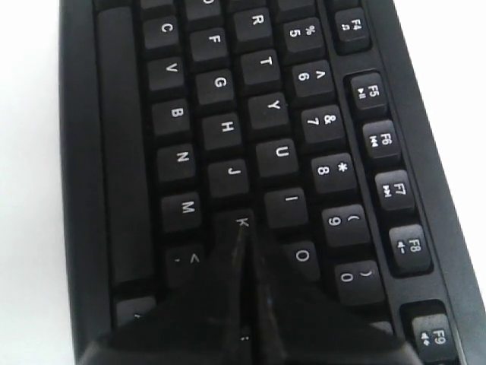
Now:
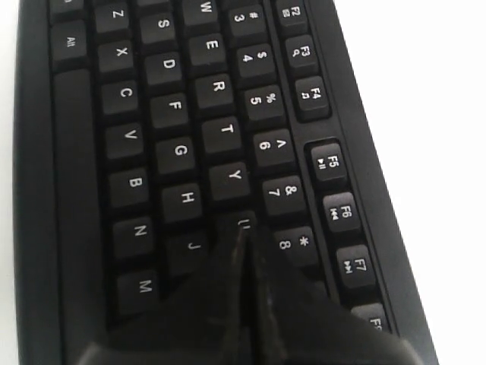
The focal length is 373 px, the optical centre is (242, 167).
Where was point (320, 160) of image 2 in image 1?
[360, 90]
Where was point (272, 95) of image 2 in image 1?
[312, 27]
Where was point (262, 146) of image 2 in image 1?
[301, 77]
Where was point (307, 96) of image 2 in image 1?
[347, 27]
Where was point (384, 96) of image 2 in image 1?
[425, 32]
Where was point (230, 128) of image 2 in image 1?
[269, 61]
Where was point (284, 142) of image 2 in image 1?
[323, 73]
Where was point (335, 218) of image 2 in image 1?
[375, 146]
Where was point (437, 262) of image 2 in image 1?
[477, 194]
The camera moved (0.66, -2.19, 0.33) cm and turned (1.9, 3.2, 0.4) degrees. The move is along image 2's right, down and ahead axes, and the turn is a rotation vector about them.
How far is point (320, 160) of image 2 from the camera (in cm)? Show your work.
In image 1: (360, 90)
Lens distortion: small
With the camera's turn undone = (360, 90) rotated by (-1.9, -3.2, -0.4) degrees = (336, 103)
Parallax in y = 103 - 160 = -57 px
Pixels from centre = 103 - 167 = -64 px
Depth = (focal length * move down - pixels from centre * move ahead) / parallax = (373 * (-2.19) - (-64) * 0.33) / (-57) = (-816.87 - (-21.12)) / (-57) = -795.75 / (-57) = 14.0 cm
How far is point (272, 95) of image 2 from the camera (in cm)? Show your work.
In image 1: (312, 27)
Lens distortion: small
With the camera's turn undone = (312, 27) rotated by (-1.9, -3.2, -0.4) degrees = (289, 42)
Parallax in y = 42 - 95 = -53 px
Pixels from centre = 42 - 167 = -125 px
Depth = (focal length * move down - pixels from centre * move ahead) / parallax = (373 * (-2.19) - (-125) * 0.33) / (-53) = (-816.87 - (-41.25)) / (-53) = -775.62 / (-53) = 14.6 cm
